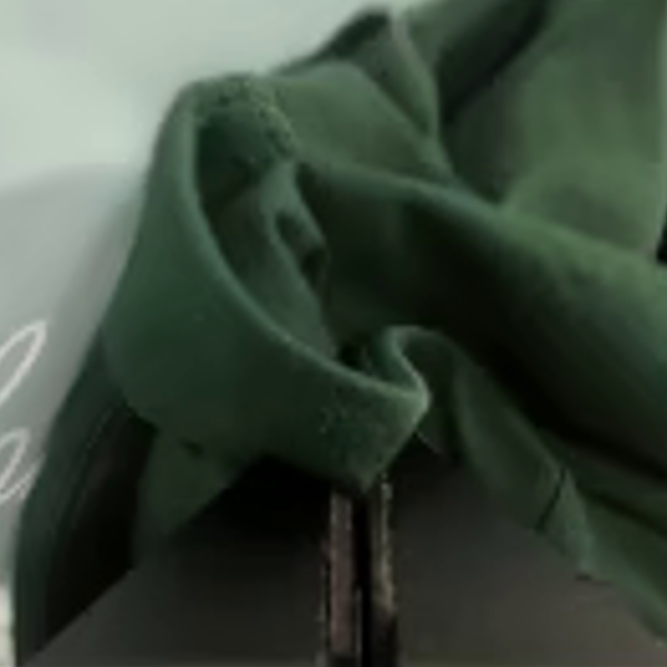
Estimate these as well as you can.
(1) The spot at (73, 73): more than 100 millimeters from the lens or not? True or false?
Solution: True
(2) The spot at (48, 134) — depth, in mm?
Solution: 197 millimeters
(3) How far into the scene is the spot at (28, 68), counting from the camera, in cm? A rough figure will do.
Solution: 19 centimeters
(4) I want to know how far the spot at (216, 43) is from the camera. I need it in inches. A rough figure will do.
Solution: 9 inches
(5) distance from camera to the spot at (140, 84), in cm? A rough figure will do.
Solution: 21 centimeters
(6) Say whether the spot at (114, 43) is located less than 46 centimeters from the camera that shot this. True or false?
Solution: True
